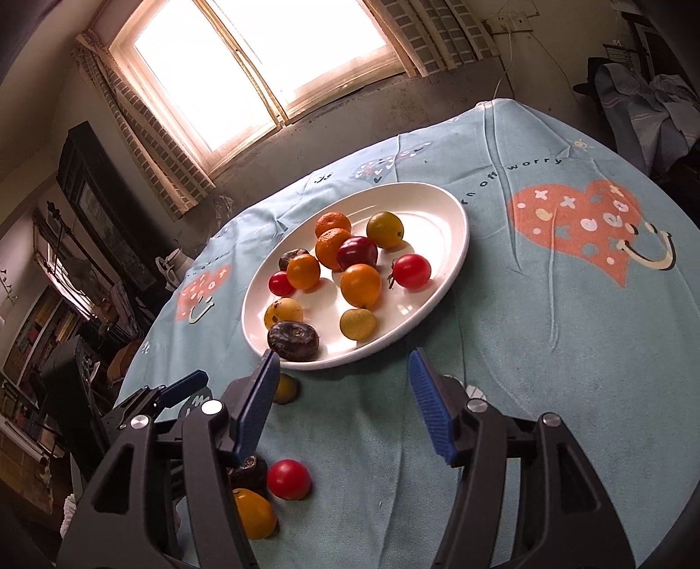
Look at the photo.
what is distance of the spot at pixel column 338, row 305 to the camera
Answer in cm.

about 26.0 centimeters

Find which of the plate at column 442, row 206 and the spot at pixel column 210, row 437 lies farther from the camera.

the plate at column 442, row 206

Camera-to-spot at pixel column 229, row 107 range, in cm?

about 94.7 centimeters

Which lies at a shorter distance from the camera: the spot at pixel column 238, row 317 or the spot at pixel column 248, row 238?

the spot at pixel column 238, row 317

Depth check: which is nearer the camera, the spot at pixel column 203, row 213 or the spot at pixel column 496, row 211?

the spot at pixel column 496, row 211

